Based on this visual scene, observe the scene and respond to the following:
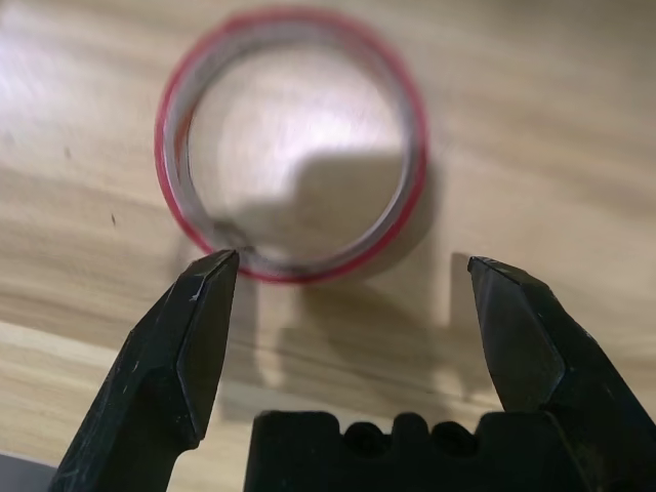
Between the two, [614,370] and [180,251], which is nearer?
[614,370]

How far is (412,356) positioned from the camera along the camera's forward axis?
144 mm

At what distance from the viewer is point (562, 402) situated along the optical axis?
0.080 metres

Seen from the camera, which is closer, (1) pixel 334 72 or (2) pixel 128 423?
(2) pixel 128 423

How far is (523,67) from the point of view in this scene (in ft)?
0.432

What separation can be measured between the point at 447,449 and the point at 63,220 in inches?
5.71

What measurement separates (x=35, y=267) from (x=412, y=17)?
158mm

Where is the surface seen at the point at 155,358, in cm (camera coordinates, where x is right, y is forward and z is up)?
(-3.1, 7.6, -2.1)

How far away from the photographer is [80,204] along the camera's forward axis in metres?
0.144

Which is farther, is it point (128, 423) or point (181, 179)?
point (181, 179)

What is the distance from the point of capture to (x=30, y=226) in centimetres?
14.6

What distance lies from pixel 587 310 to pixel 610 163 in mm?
50

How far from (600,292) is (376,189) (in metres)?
0.084

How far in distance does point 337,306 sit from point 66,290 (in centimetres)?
9.9

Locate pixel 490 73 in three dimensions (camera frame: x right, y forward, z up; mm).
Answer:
(55, 132, 57)

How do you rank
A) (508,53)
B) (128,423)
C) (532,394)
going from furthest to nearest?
(508,53) → (532,394) → (128,423)

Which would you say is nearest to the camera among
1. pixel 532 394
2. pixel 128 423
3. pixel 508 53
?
pixel 128 423

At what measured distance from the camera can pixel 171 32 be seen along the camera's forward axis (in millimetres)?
136

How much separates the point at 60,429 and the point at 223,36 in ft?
0.513

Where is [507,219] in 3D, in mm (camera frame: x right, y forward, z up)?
(63, 137, 9)

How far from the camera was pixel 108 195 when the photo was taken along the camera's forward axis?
0.469ft

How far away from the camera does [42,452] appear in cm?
15.6

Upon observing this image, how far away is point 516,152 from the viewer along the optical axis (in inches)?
5.29
